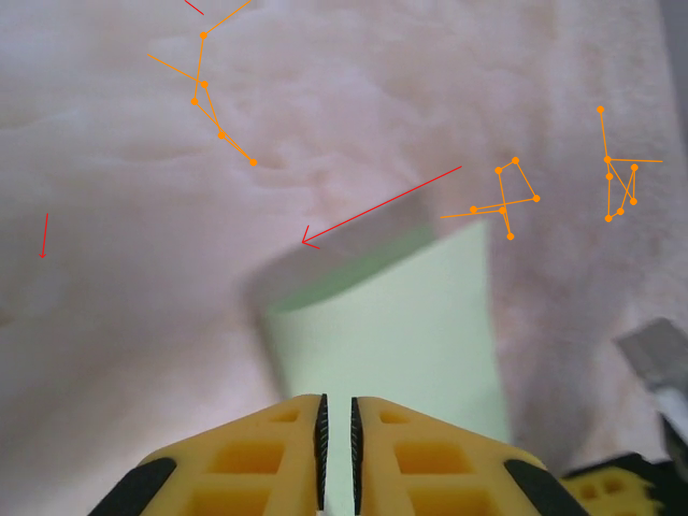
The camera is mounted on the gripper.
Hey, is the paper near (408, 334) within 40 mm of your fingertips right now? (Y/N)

N.

